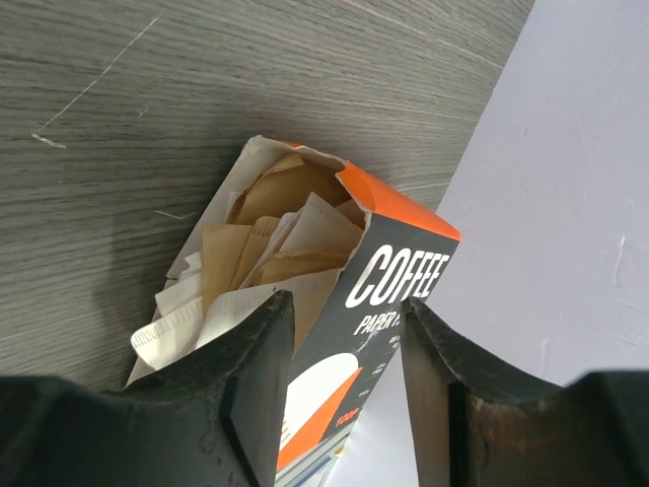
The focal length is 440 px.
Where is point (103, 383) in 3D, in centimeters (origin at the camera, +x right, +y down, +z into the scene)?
(-8.8, 5.6, 17.9)

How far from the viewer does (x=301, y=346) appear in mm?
144

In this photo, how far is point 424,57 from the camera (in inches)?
8.76

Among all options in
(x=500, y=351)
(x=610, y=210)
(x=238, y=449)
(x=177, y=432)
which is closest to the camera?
(x=177, y=432)

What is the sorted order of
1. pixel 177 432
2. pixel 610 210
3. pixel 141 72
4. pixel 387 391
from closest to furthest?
pixel 177 432, pixel 141 72, pixel 610 210, pixel 387 391

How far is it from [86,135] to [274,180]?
0.185 ft

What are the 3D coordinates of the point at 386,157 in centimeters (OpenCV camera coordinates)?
(3.6, -4.9, 24.9)

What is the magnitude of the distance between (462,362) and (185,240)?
0.121 meters

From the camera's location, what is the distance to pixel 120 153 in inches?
5.25

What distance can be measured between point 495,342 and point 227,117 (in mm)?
322

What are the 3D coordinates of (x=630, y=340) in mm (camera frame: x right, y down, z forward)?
(230, 73, 311)

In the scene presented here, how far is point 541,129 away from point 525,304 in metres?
0.143

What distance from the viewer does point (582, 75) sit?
0.301 meters

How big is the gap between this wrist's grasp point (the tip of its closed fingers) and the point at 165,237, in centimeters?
7.0

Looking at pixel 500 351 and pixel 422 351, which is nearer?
pixel 422 351

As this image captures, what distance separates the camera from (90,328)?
160mm

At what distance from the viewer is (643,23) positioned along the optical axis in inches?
10.76

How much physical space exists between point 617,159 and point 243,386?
12.73 inches

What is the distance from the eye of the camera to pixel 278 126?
0.572 ft

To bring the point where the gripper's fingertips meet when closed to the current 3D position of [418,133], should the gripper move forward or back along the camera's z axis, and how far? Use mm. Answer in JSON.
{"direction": "forward", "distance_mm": 112}

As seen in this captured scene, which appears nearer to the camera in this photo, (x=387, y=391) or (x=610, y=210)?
(x=610, y=210)

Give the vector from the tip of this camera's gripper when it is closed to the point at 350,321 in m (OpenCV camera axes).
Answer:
(0.002, 0.008, 0.009)

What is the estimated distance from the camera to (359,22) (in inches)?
6.95

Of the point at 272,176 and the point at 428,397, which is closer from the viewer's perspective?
the point at 428,397

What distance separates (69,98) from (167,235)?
59mm

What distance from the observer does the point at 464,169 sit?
1.164 feet

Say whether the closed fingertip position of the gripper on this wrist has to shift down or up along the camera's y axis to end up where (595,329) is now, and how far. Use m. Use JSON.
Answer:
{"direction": "down", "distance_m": 0.047}
